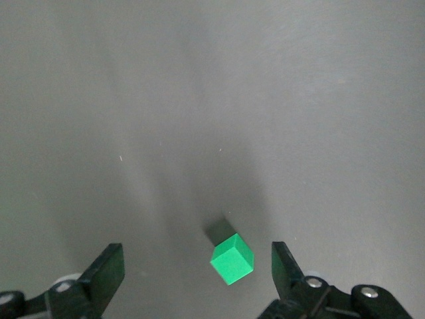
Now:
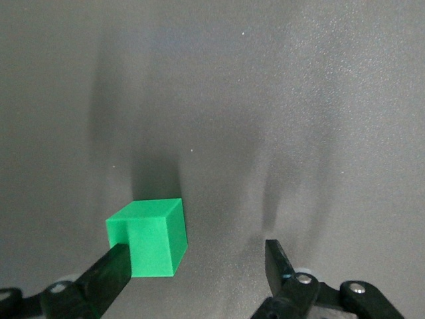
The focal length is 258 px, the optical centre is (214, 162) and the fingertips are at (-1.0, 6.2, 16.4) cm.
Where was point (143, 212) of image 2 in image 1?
[224, 250]
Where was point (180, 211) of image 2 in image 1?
[240, 240]
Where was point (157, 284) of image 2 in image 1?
[246, 283]
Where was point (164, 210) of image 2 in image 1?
[232, 243]
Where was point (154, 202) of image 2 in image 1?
[224, 242]
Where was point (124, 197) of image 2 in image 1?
[210, 247]
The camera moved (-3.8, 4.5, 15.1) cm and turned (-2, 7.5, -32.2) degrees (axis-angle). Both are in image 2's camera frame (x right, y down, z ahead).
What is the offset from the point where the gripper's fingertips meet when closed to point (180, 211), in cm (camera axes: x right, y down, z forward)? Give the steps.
Match in image 1: (240, 240)
Lens distortion: small
With the camera's turn undone = (240, 240) rotated by (2, -7.5, 32.2) degrees = (165, 224)
Disparity in x = 165 - 180 = -15 px
Pixels from centre = 165 - 214 = -49 px
Depth = (focal length × move right - pixels from centre × move ahead) / disparity = (258 × (-3.8) - (-49) × 15.1) / (-15) = (-980.4 - (-739.9)) / (-15) = -240.5 / (-15) = 16.0 cm
Right of the camera = (x - centre x) × depth / focal length = (180 - 214) × 16.0 / 258 = -2.1 cm
Down from the camera = (y - centre y) × depth / focal length = (211 - 162) × 16.0 / 258 = 3.0 cm
From the fingertips = (right, down, depth) - fingertips = (-2.1, 3.0, 16.0) - (-1.0, 6.2, 16.4) = (-1.1, -3.2, -0.4) cm
Is that point where the fingertips would close? no
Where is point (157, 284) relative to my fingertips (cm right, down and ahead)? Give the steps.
Match in image 1: (246, 283)
Lens distortion: small
With the camera's turn undone = (246, 283) rotated by (2, -7.5, 32.2) degrees = (147, 263)
Disparity in y = 263 - 284 = -21 px
Pixels from centre = 263 - 162 = 101 px
Depth = (focal length × move down - pixels from centre × move ahead) / disparity = (258 × 4.5 - 101 × 15.1) / (-21) = (1161 - 1525.1) / (-21) = -364.1 / (-21) = 17.3 cm
Right of the camera = (x - centre x) × depth / focal length = (157 - 214) × 17.3 / 258 = -3.8 cm
Down from the camera = (y - centre y) × depth / focal length = (284 - 162) × 17.3 / 258 = 8.2 cm
From the fingertips = (right, down, depth) - fingertips = (-3.8, 8.2, 17.3) - (-1.0, 6.2, 16.4) = (-2.8, 2.0, 0.9) cm
Is that point where the fingertips would close? no
